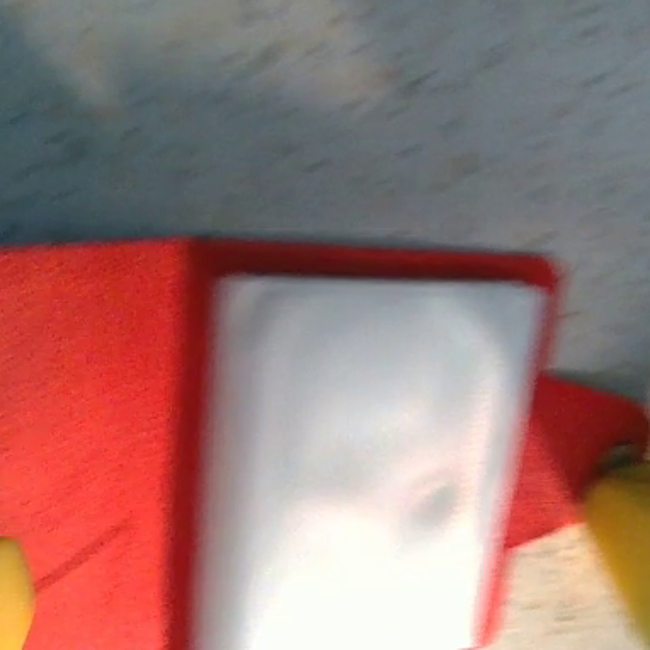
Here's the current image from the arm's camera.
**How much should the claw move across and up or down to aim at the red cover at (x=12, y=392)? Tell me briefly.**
5.7 centimeters left and 1.5 centimeters up, then it's aligned.

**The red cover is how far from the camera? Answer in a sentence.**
I'd estimate 10.8 centimeters.

